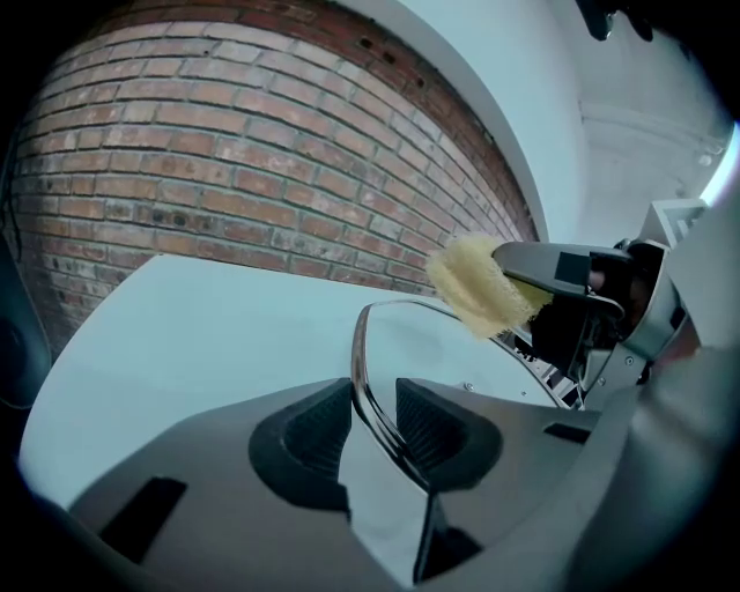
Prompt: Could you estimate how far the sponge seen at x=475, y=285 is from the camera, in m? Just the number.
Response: 0.138

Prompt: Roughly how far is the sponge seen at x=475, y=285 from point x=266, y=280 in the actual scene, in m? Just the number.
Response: 0.320

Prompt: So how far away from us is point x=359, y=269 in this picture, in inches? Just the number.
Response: 21.5

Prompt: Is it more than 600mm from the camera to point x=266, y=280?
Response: Nope.

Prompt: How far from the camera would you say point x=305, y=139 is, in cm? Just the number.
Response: 30.3

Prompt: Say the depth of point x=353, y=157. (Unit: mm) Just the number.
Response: 369

